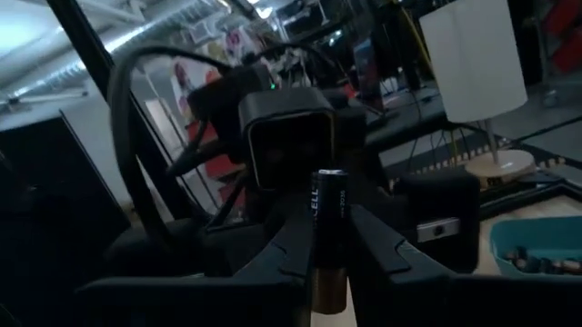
[request] Of the right or left border of the picture, which does the teal bin at pixel (548, 235) sit away from?
[reply] left
[request] For the part of the teal bin at pixel (548, 235) to be kept by the crop, which half of the frame should be trimmed off, right or left?
[reply] left
